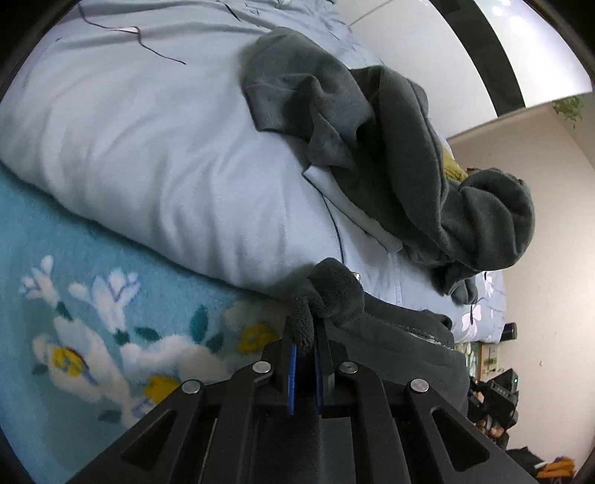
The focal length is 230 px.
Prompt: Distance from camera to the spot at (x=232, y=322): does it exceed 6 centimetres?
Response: yes

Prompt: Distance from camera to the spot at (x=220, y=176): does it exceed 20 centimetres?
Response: no

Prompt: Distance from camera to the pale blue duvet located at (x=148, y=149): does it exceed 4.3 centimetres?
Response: yes

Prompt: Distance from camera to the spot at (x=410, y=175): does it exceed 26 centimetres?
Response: no

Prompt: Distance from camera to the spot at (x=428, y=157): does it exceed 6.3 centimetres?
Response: yes

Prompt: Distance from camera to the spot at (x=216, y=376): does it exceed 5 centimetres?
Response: yes

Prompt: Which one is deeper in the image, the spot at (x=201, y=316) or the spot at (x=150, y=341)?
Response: the spot at (x=201, y=316)

